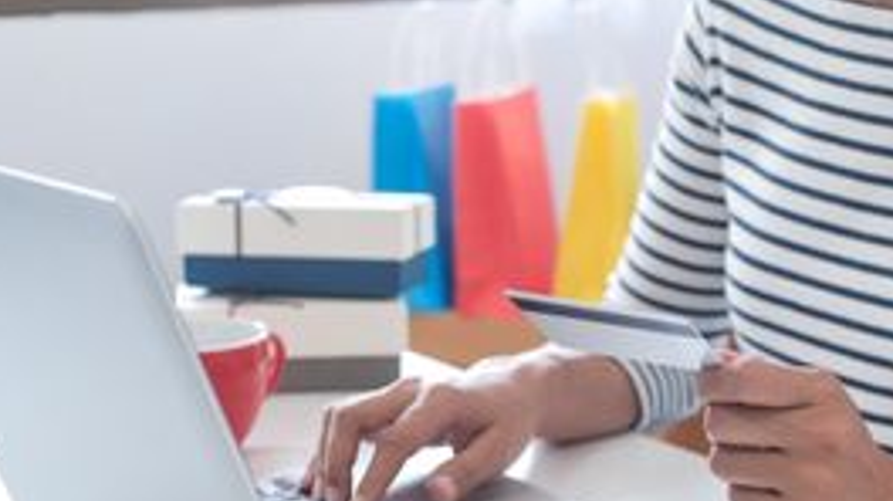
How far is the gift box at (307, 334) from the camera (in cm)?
131.2
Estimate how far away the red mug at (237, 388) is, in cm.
113.0
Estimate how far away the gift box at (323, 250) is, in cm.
132.3
